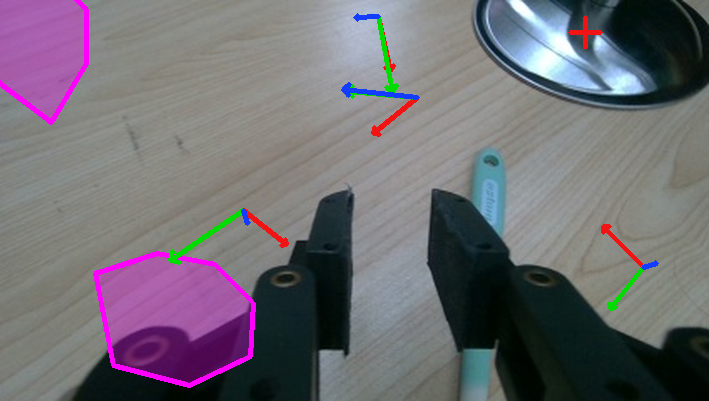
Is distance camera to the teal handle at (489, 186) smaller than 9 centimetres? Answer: No.
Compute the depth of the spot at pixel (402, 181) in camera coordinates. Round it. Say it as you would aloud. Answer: Eighteen centimetres.
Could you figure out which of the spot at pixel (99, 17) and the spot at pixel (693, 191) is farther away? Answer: The spot at pixel (99, 17).
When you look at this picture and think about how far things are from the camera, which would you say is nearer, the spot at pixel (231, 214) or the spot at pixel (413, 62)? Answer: The spot at pixel (231, 214).
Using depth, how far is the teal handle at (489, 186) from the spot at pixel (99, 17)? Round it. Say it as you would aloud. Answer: Twenty-eight centimetres.
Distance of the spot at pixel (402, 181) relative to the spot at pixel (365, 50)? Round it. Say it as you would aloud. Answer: Ten centimetres.
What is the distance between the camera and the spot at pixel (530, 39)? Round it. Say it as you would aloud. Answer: Twenty-three centimetres.
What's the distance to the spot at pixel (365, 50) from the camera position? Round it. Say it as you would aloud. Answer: Twenty-three centimetres.
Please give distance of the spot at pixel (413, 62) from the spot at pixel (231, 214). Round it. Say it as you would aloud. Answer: Fourteen centimetres.
